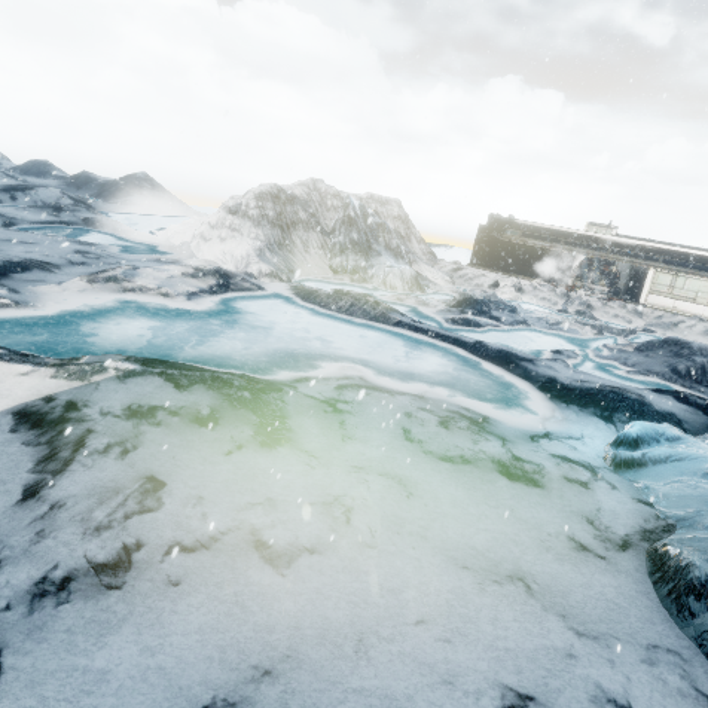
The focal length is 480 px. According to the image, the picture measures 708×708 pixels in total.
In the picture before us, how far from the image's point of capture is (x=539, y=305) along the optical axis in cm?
3363

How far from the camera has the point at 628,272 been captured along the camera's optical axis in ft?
115

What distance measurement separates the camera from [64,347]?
14144mm

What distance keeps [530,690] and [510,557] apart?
2.38 metres

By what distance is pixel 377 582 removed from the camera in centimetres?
689

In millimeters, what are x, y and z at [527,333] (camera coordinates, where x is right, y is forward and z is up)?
(9334, 25238, 1138)

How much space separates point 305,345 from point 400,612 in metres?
12.1

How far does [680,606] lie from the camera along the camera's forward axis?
7.12 metres

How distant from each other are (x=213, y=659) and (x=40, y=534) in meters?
2.94

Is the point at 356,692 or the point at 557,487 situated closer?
the point at 356,692

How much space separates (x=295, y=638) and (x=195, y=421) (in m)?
4.91

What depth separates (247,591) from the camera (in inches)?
254

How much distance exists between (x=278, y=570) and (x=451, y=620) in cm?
239

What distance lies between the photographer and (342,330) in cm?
2032

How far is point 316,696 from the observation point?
526cm

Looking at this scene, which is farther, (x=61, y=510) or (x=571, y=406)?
(x=571, y=406)

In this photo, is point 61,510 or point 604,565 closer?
point 61,510

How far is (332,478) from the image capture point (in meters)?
9.05

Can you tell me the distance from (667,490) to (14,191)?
158ft

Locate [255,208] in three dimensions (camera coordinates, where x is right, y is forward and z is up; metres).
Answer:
(-6.09, 29.13, 9.05)

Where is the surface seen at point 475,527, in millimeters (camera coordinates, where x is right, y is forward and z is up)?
(2132, 8483, -2997)

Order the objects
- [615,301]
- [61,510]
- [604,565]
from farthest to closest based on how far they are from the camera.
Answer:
[615,301], [604,565], [61,510]

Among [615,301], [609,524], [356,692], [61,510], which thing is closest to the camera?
[356,692]
